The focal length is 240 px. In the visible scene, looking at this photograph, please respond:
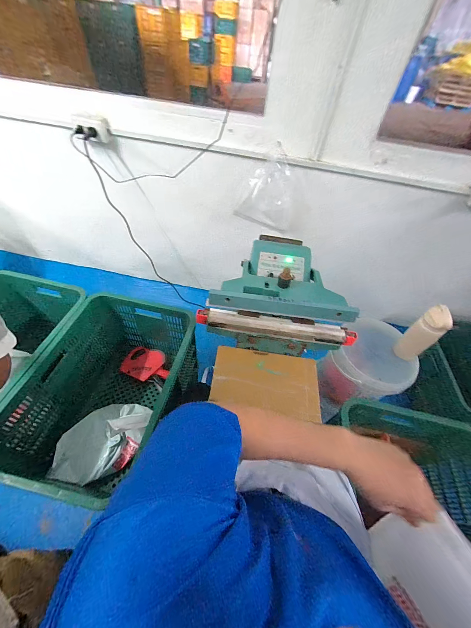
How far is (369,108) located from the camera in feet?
2.702

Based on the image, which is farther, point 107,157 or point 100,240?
point 100,240

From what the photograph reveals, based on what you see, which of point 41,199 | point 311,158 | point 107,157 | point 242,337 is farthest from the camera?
point 41,199

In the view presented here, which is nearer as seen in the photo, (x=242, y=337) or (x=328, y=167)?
(x=242, y=337)

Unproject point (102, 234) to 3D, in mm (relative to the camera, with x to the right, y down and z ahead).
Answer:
(-824, -495, 1508)

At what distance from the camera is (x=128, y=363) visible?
912mm

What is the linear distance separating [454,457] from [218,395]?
2.094 feet

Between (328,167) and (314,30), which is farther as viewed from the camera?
(328,167)

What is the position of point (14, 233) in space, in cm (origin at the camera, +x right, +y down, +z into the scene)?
(-139.9, -51.1, 153.6)

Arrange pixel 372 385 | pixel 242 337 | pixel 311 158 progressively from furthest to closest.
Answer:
pixel 311 158 > pixel 372 385 > pixel 242 337

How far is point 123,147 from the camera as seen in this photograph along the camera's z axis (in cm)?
101.8

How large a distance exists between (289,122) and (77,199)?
1265mm

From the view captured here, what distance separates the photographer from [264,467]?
400 millimetres

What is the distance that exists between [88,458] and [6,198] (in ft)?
5.293

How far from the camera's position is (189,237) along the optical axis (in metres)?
1.314

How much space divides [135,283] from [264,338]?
1.178 metres

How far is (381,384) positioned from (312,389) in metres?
0.244

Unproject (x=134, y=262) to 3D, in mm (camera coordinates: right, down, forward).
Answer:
(-652, -330, 1561)

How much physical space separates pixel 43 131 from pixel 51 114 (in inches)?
6.02

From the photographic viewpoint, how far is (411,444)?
703 millimetres

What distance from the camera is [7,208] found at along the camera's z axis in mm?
1466

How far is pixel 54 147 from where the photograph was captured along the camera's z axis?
1251 millimetres

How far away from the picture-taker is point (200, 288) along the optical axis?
154.1 centimetres
